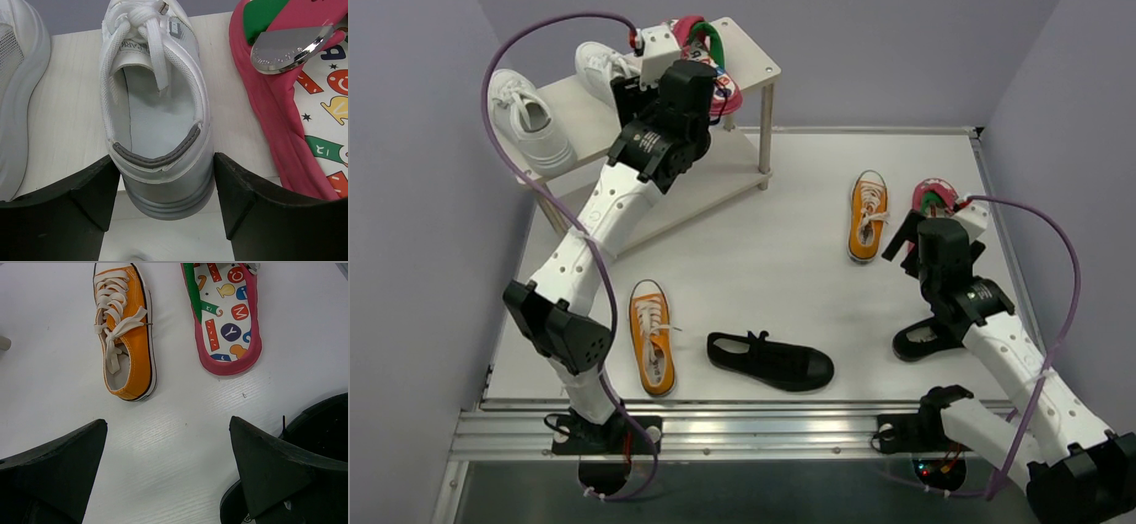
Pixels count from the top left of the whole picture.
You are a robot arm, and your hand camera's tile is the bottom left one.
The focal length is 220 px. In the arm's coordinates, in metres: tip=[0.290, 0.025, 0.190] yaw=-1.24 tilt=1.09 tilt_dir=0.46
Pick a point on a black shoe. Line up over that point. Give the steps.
Black shoe: pixel (318, 443)
Going straight down, the gripper lands at: (199, 431)
Offset right in the image ≈ 0.139 m
Offset up in the image ≈ -0.018 m
Image right, in the arm's axes = (cos(yaw), sin(yaw)) = (cos(-1.24), sin(-1.24)) = (0.325, -0.946)
Image up, in the arm's axes = (-sin(yaw), cos(yaw)) = (0.946, 0.325)
Move = offset right * image right + offset up * image up = 0.139 * (0.325, -0.946) + (-0.018) * (0.946, 0.325) = (0.028, -0.137) m
Goal = tip + move = (0.290, 0.025) + (0.028, -0.137) = (0.318, -0.112) m
Distance to move = sqrt(0.028^2 + (-0.137)^2) = 0.140 m
Lined up already (within 0.02 m)? 0.140 >= 0.02, so no
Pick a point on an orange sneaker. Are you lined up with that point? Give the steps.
Orange sneaker: pixel (126, 334)
Going straight down, the gripper lands at: (199, 431)
Offset right in the image ≈ -0.086 m
Offset up in the image ≈ 0.127 m
Image right, in the arm's axes = (cos(yaw), sin(yaw)) = (cos(-1.24), sin(-1.24)) = (0.325, -0.946)
Image up, in the arm's axes = (-sin(yaw), cos(yaw)) = (0.946, 0.325)
Move = offset right * image right + offset up * image up = -0.086 * (0.325, -0.946) + 0.127 * (0.946, 0.325) = (0.092, 0.123) m
Goal = tip + move = (0.290, 0.025) + (0.092, 0.123) = (0.382, 0.148) m
Distance to move = sqrt(0.092^2 + 0.123^2) = 0.154 m
Lined up (within 0.02 m)? 0.154 >= 0.02, so no
